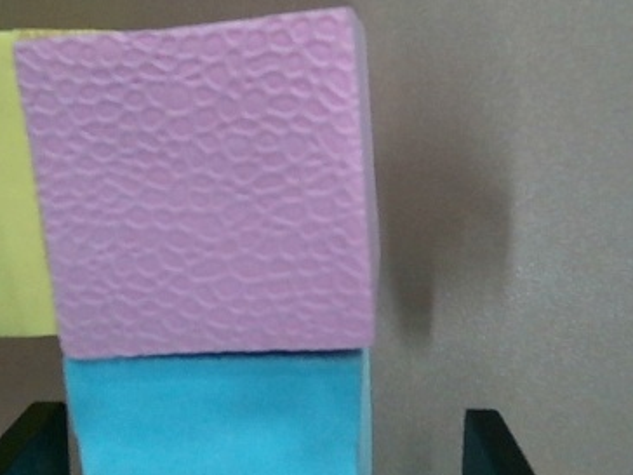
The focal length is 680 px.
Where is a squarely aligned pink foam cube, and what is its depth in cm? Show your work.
Position in the image: (206, 173)
Opposite edges: (187, 29), (219, 351)
Span in pixels = sqrt((219 - 187)^2 + (351 - 29)^2) = 324 px
Physical span: about 5.7 cm
Distance = focal length * physical span / span in pixels = 680 * 5.7 / 324 = 12.0 cm
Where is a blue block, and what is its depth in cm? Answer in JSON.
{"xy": [225, 460], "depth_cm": 12.9}
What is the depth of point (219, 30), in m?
0.110
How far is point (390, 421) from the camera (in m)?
0.190
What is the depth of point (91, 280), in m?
0.121
